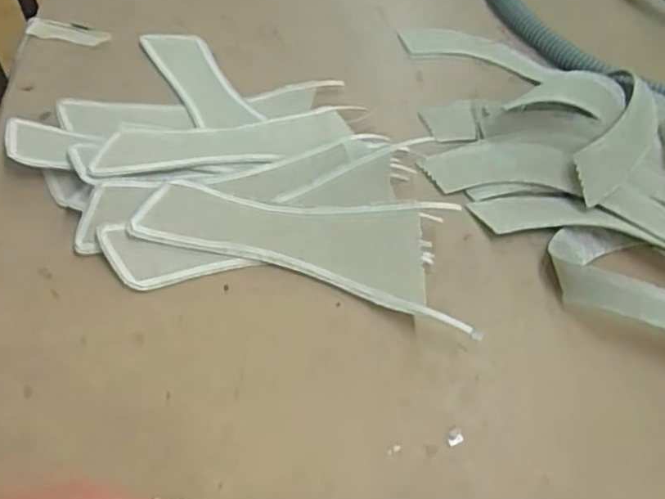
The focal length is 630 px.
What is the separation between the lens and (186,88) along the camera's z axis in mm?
414

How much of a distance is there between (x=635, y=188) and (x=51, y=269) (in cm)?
32.2

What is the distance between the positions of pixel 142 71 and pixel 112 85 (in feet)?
0.072

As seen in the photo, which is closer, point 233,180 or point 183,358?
point 183,358

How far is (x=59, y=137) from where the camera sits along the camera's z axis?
372 mm

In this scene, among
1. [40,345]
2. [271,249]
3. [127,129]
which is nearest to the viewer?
[40,345]

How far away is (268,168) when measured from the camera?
0.356 m

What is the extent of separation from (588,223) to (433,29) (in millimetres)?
186

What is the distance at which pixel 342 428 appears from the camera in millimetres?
288

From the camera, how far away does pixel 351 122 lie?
399mm

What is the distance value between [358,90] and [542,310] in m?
0.186

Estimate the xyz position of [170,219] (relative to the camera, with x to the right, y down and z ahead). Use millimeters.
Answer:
(-87, -16, 338)

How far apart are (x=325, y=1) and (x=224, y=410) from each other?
320mm

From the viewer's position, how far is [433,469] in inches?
11.07

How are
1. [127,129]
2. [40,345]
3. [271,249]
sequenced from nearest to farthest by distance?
1. [40,345]
2. [271,249]
3. [127,129]

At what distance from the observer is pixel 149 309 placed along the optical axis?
32.0cm

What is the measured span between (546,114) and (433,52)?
10.6 centimetres

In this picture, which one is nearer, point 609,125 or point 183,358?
point 183,358

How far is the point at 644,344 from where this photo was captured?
32.0 centimetres

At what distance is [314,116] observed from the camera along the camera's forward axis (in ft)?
1.283

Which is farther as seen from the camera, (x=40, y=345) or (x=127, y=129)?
(x=127, y=129)

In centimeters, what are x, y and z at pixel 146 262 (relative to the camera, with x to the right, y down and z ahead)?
(-9.8, 0.7, 33.0)

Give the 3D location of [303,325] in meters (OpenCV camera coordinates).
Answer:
(-0.014, 0.038, 0.318)
